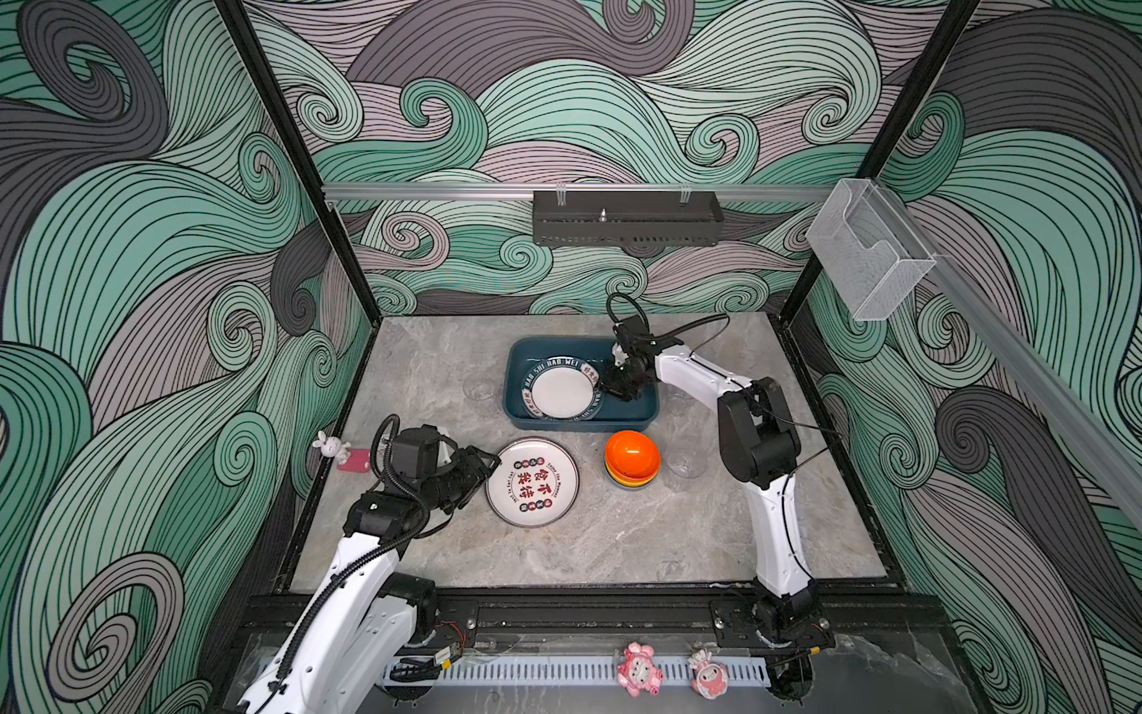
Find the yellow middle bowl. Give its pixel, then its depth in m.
(620, 480), 0.867 m
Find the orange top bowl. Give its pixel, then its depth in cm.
(631, 455), 91.7 cm
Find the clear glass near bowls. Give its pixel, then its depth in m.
(685, 465), 0.939 m
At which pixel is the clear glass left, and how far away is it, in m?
(477, 385), 1.048 m
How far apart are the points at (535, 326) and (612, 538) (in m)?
0.61
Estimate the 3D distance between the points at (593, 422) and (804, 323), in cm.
69.6
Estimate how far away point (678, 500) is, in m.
0.90
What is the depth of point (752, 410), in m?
0.64
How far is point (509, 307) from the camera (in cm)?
126.3
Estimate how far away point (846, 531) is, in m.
0.86
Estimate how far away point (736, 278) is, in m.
1.20
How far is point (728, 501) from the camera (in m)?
0.90
